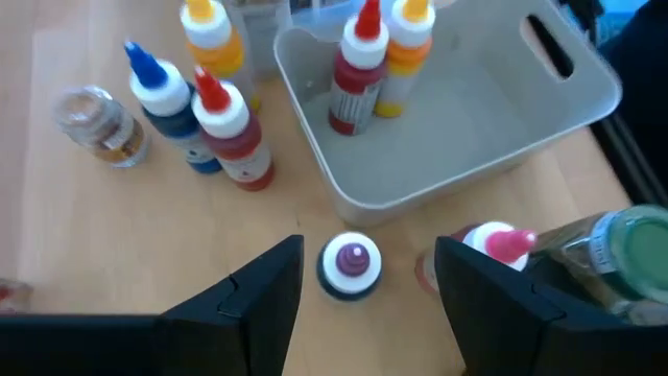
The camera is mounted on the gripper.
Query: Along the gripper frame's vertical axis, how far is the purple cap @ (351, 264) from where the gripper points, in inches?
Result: down: 1.0
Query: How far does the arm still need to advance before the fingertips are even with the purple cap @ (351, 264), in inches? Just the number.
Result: 1.3
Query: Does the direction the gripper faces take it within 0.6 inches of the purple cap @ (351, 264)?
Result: No.
